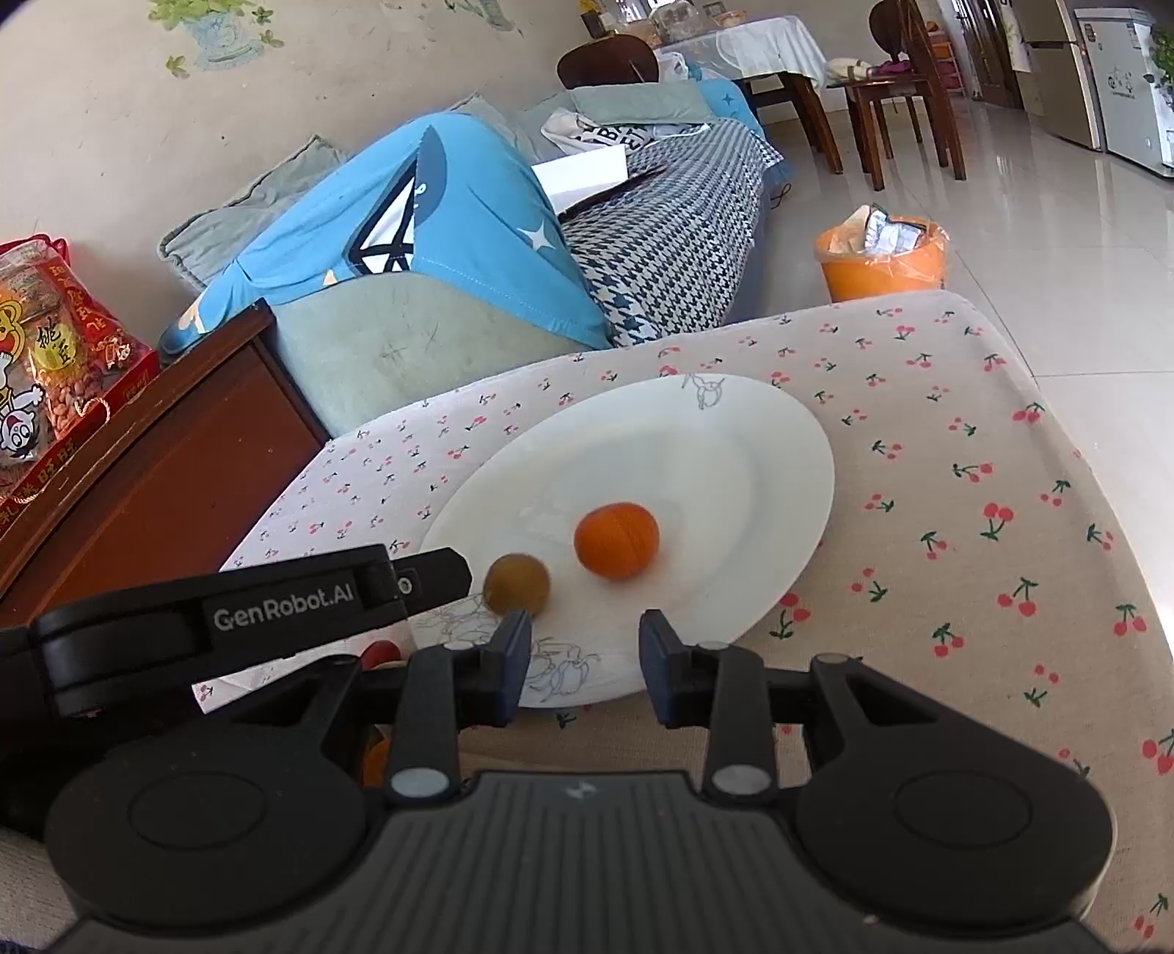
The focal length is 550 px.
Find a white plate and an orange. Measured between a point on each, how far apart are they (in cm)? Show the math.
White plate: pixel (727, 459), depth ~ 24.2 cm
Orange: pixel (617, 538), depth ~ 20.7 cm
Difference across the image ~ 6.2 cm
Depth difference = 24.2 - 20.7 = 3.5 cm
Total distance = sqrt(difference across the image**2 + depth difference**2) = sqrt(6.2**2 + 3.5**2) = 7.1 cm
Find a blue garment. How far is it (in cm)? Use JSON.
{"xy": [442, 200], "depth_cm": 34.1}
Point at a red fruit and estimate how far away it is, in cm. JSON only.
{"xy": [381, 647], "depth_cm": 23.0}
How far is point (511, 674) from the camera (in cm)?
10.3
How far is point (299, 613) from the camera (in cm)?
9.8
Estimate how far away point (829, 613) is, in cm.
16.7
